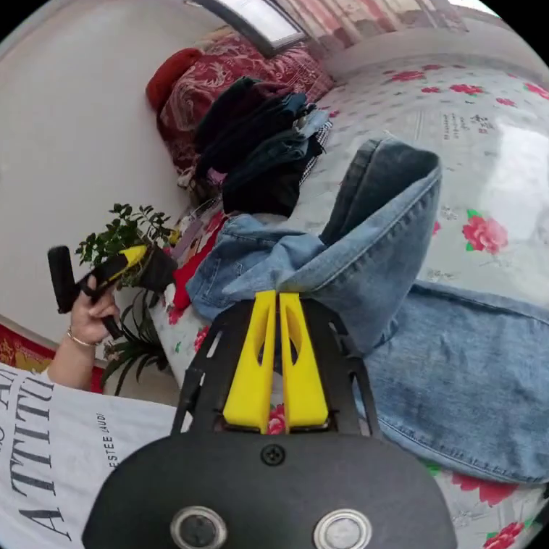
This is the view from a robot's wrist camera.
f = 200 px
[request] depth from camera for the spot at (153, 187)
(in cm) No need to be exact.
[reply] 111 cm.
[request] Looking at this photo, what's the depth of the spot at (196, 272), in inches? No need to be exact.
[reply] 23 in.
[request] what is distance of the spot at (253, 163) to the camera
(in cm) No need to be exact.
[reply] 57 cm.
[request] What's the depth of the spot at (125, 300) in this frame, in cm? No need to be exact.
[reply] 108 cm.
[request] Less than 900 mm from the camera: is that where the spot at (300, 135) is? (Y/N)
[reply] Y.
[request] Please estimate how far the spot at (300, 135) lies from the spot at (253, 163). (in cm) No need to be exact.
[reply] 16 cm.
